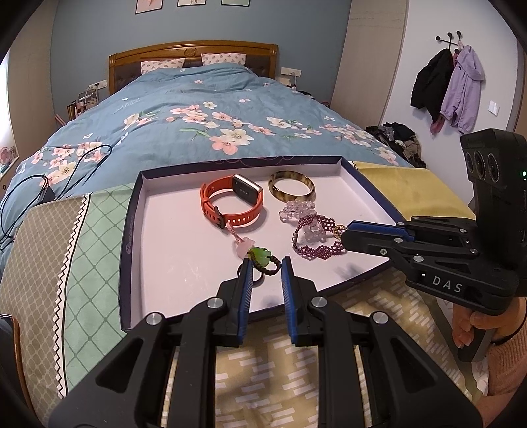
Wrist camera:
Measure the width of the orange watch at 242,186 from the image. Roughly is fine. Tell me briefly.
Best guess: 7 cm.

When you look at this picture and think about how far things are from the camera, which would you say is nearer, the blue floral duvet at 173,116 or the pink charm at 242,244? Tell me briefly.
It's the pink charm.

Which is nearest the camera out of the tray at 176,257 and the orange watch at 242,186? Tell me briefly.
The tray is closest.

